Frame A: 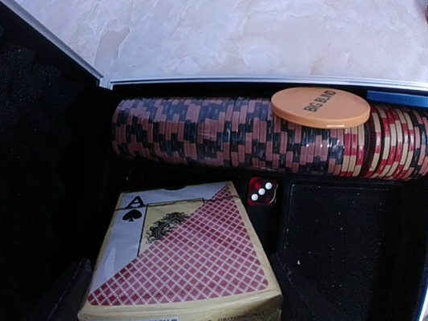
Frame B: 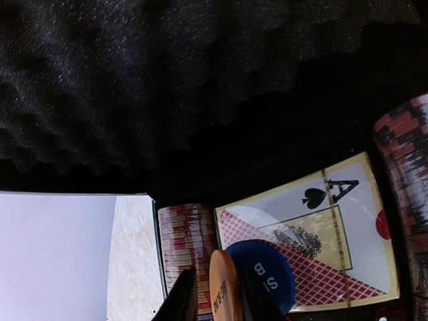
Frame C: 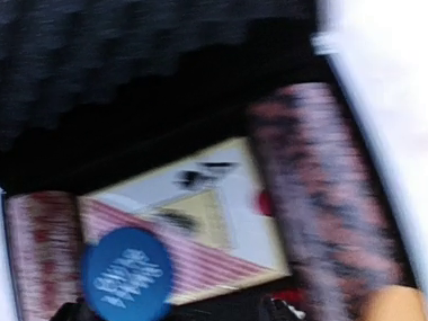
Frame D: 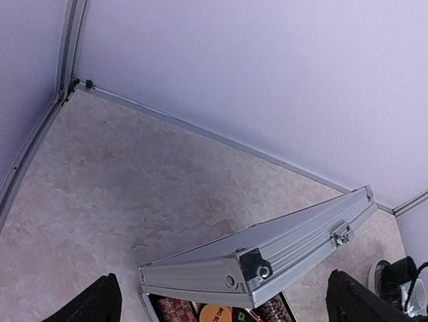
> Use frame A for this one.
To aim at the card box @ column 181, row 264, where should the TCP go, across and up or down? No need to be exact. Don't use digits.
right zero centimetres / up one centimetre
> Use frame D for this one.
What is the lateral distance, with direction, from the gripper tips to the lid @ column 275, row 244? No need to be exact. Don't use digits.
right three centimetres
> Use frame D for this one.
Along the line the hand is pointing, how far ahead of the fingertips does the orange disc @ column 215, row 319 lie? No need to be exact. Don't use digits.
eleven centimetres
